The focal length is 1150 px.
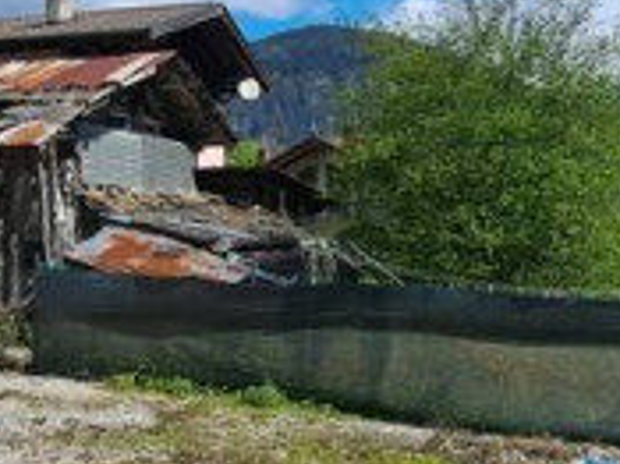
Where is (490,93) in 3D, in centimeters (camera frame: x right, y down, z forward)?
(326, -249, 2032)

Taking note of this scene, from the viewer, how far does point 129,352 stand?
14318mm

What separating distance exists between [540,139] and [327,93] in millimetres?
5880

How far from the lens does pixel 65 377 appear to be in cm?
1479

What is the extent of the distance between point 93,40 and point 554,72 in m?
15.9

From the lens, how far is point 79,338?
580 inches

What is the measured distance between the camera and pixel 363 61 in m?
23.2

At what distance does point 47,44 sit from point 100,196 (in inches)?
640

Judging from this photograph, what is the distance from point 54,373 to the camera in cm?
1495

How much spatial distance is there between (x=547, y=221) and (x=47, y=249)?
8.35 meters

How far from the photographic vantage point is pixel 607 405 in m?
10.8

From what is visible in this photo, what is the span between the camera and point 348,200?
2204 cm

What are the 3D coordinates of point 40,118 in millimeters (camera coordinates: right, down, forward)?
(-3976, -1706, 17172)

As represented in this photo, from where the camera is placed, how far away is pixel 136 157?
777 inches

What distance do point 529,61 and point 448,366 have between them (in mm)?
10605

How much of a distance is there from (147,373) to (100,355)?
776 millimetres

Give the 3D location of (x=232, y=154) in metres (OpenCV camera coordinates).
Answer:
(-2.39, -2.47, 35.89)

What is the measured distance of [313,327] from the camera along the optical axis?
1283cm
